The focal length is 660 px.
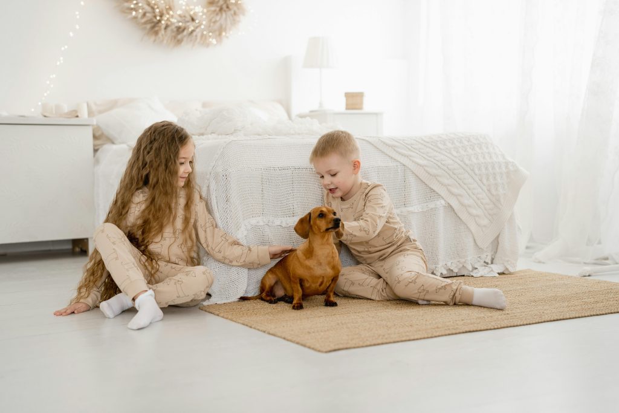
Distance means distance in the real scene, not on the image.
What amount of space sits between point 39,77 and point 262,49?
4.84 ft

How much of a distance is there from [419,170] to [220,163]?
75 centimetres

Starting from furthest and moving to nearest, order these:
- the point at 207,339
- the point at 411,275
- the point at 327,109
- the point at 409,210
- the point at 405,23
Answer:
the point at 405,23
the point at 327,109
the point at 409,210
the point at 411,275
the point at 207,339

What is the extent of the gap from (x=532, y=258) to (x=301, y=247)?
1495 millimetres

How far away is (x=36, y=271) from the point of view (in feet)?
9.58

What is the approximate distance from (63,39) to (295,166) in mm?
2380

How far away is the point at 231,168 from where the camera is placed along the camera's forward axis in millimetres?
2121

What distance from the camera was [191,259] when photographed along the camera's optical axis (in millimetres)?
2086

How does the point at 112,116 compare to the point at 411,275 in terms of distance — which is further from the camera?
the point at 112,116

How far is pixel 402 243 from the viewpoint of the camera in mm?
2172

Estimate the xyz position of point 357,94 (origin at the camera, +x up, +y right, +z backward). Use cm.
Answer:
(75, 32, -444)

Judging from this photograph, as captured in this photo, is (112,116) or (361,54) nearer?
(112,116)

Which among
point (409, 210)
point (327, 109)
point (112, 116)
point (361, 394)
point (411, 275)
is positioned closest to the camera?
point (361, 394)

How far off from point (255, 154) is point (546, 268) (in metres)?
1.39

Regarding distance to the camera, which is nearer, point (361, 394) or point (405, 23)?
point (361, 394)

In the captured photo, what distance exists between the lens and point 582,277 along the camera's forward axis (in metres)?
2.51

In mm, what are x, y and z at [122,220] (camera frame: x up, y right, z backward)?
(-43, -575, -2033)

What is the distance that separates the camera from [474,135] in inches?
105

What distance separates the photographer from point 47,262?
3.22m

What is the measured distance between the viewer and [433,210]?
2463 millimetres

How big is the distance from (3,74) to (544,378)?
11.4 ft

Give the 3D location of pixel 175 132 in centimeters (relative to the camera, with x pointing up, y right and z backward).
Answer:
(23, -42, -209)

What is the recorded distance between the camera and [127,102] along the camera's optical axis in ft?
13.4
